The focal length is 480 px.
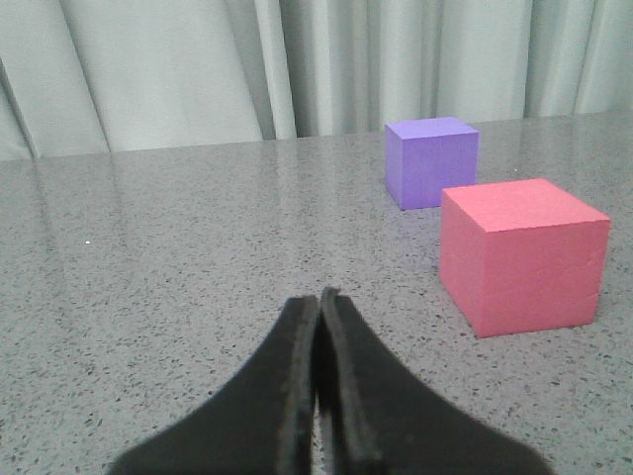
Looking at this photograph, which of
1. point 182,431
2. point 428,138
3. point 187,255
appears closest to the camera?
point 182,431

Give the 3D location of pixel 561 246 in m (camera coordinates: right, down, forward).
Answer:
(0.113, 0.015, 0.226)

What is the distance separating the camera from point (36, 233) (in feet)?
1.325

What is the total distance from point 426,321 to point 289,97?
1.448 ft

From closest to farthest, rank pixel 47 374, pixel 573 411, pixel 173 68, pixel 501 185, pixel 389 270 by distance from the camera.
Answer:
pixel 573 411 < pixel 47 374 < pixel 501 185 < pixel 389 270 < pixel 173 68

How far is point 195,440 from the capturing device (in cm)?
6.1

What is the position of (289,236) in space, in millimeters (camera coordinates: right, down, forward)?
(-21, 15, 365)

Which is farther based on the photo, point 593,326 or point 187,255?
point 187,255

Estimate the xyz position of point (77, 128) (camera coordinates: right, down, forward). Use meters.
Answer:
(-0.301, -0.109, 0.613)

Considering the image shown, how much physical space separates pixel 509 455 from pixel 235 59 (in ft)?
1.986

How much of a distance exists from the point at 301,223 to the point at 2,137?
45.1cm

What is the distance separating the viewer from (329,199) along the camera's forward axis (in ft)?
1.411

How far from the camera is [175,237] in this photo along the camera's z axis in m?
0.377

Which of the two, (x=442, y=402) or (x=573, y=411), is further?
(x=573, y=411)

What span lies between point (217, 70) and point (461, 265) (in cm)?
45.1

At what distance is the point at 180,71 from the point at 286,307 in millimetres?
553

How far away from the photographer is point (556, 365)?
22.1 centimetres

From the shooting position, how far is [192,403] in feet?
0.701

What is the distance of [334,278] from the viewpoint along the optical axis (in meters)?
0.303

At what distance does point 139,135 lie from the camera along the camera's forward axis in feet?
2.070

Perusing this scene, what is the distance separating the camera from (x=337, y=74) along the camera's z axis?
0.632 metres

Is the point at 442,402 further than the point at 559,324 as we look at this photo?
No

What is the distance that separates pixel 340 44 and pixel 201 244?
374 mm
